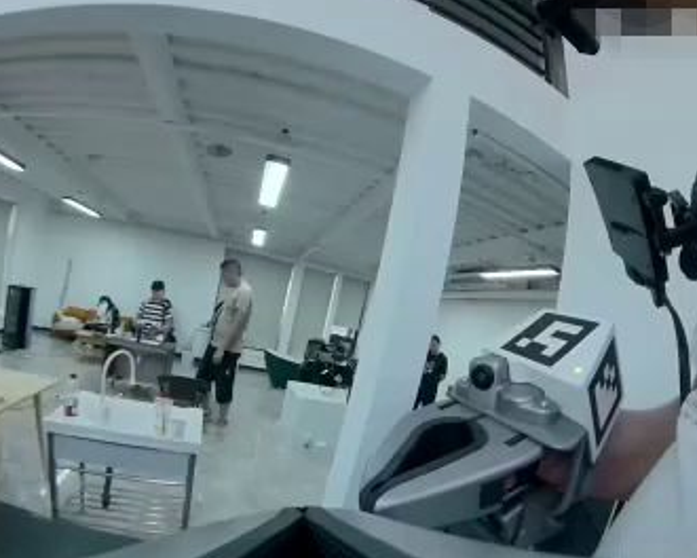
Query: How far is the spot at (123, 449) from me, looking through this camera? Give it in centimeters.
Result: ~103.3 cm.
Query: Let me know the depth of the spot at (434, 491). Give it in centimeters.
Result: ~14.0 cm.
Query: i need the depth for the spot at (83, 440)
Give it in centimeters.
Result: ~96.4 cm.
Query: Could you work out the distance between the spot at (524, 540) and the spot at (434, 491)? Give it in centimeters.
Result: ~12.0 cm.
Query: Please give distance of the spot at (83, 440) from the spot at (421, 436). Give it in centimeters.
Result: ~152.2 cm.
